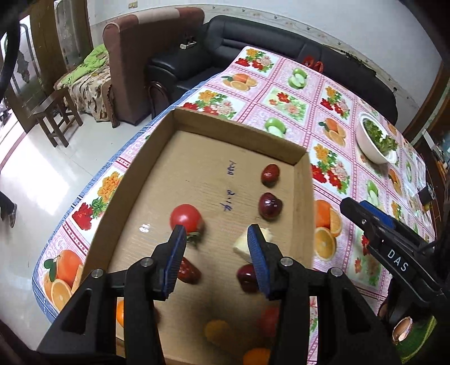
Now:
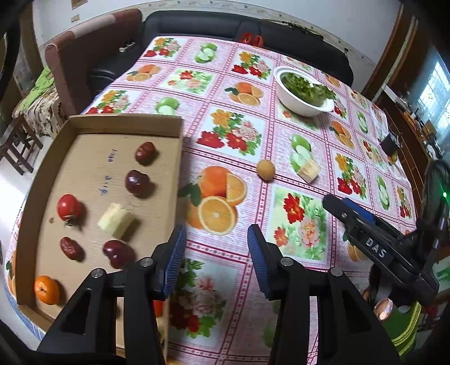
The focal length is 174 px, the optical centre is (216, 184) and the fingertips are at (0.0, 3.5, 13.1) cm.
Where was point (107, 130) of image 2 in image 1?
[218, 136]
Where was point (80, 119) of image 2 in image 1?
[189, 114]
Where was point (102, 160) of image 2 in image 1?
[219, 170]
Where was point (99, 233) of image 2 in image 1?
[223, 254]
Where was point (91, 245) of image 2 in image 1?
[211, 267]
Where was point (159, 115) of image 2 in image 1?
[283, 139]
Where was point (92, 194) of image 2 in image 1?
[212, 207]
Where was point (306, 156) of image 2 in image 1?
[375, 200]
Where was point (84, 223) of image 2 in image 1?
[201, 240]
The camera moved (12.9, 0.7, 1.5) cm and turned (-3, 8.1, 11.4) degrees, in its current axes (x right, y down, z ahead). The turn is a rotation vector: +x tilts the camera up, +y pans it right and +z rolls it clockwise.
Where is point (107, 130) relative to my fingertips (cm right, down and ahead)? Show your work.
Same point in image 1: (218, 136)
Lens distortion: too large to triangulate
Depth by eye ≈ 22.5 cm
Right of the camera ≈ -17.2 cm
Down from the camera ≈ -8.4 cm
Offset = (right, down, depth) - fingertips = (-17.2, -8.4, 22.5) - (0.0, 3.5, 13.1) = (-17.2, -11.9, 9.4) cm
Would the fingertips close on that exact spot? no
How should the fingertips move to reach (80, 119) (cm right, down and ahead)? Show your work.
Same point in image 1: (189, 114)
Lens distortion: too large to triangulate
Depth by eye ≈ 19.7 cm
Right of the camera ≈ -21.6 cm
Down from the camera ≈ -10.3 cm
Offset = (right, down, depth) - fingertips = (-21.6, -10.3, 19.7) - (0.0, 3.5, 13.1) = (-21.6, -13.8, 6.6) cm
Would the fingertips close on that exact spot? no
